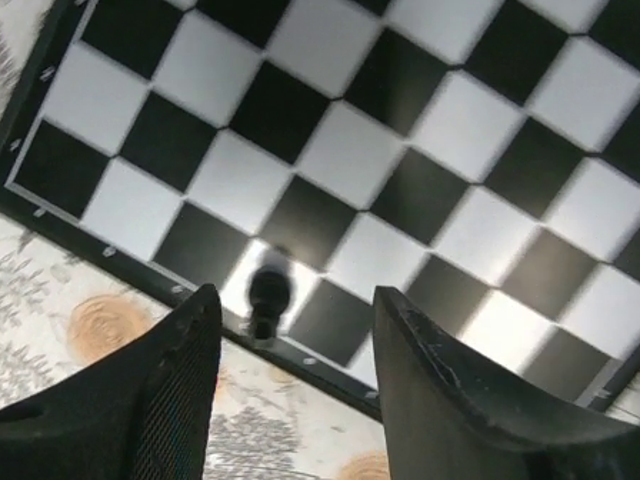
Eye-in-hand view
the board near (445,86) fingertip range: 4.7 inches.
